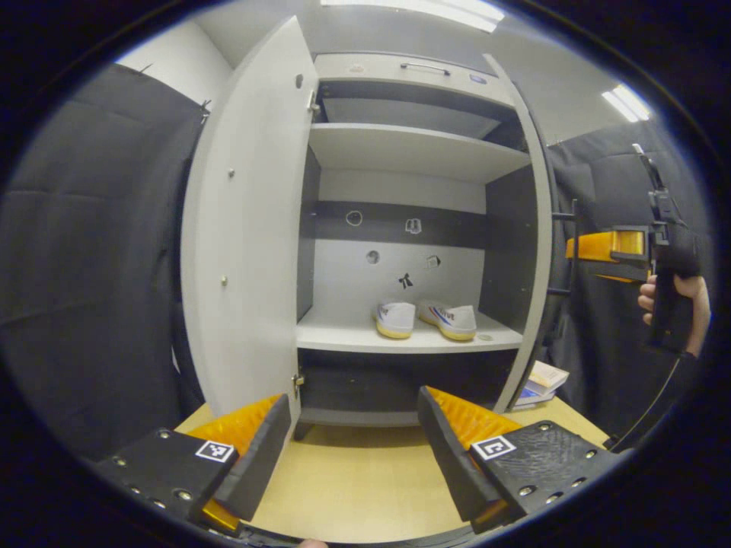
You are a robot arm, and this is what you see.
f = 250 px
* **viewer distance to pixel [483, 213]:** 680 mm
* **depth to pixel [444, 386]:** 551 mm
* **pixel [462, 271] vs pixel [260, 222] nearer camera:** Pixel [260, 222]
* **pixel [343, 313] depth:** 634 mm
* **pixel [342, 189] observed depth:** 677 mm
* **pixel [441, 173] observed depth:** 641 mm
* **est. distance pixel [483, 213] to pixel [441, 173]:** 192 mm
